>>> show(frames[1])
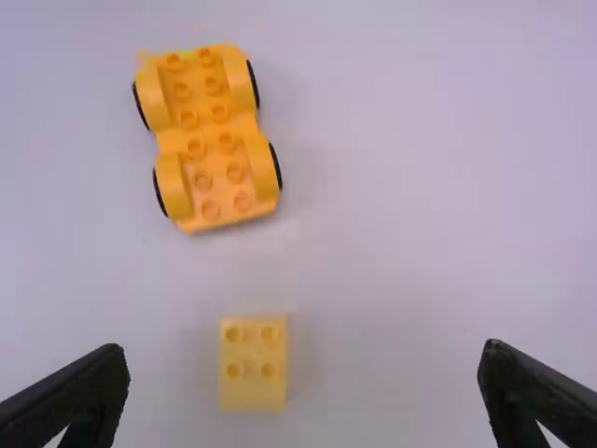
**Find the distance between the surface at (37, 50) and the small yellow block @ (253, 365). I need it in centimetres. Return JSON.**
{"result_cm": 20.7}

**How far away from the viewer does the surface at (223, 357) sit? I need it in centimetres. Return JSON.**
{"result_cm": 16.6}

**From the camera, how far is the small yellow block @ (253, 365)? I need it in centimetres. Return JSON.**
{"result_cm": 16.6}

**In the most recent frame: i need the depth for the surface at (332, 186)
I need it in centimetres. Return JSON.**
{"result_cm": 20.7}

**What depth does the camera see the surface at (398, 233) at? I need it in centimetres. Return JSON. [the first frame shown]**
{"result_cm": 20.7}

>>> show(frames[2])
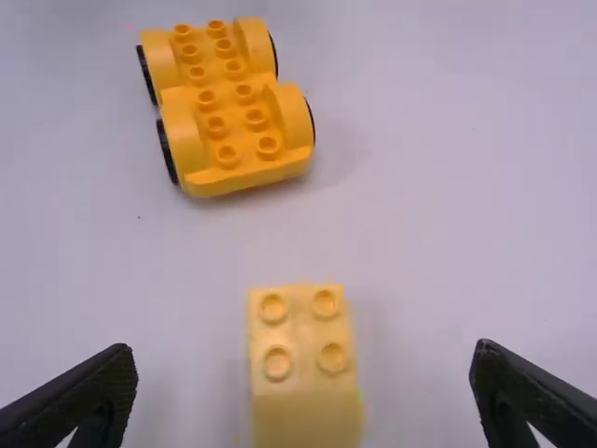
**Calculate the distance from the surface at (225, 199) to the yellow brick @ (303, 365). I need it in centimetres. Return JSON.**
{"result_cm": 8.2}

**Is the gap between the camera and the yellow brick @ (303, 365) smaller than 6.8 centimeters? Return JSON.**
{"result": false}

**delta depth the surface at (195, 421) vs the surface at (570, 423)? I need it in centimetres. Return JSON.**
{"result_cm": 5.5}

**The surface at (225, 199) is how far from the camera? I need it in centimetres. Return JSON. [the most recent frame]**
{"result_cm": 15.8}

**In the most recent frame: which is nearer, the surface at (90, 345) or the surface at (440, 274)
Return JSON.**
{"result": "surface at (90, 345)"}

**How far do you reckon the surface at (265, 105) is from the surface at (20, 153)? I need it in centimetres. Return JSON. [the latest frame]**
{"result_cm": 11.0}

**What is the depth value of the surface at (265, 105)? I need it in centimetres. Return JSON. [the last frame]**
{"result_cm": 15.6}

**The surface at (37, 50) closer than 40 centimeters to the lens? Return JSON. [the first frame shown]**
{"result": true}

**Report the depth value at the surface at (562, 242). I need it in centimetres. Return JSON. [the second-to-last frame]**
{"result_cm": 21.7}

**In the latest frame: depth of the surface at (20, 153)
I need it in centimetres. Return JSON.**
{"result_cm": 15.9}

